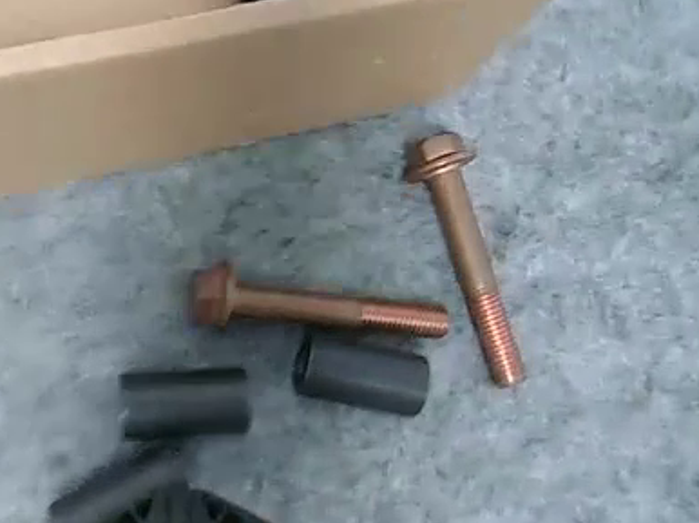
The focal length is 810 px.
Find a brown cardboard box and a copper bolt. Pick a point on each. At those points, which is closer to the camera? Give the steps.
Brown cardboard box: at (66, 55), depth ≈ 16.6 cm
Copper bolt: at (435, 160), depth ≈ 23.1 cm
Depths: 16.6 < 23.1
Closer: brown cardboard box
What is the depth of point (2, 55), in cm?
16.5
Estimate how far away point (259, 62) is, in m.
0.19
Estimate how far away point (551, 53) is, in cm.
25.8
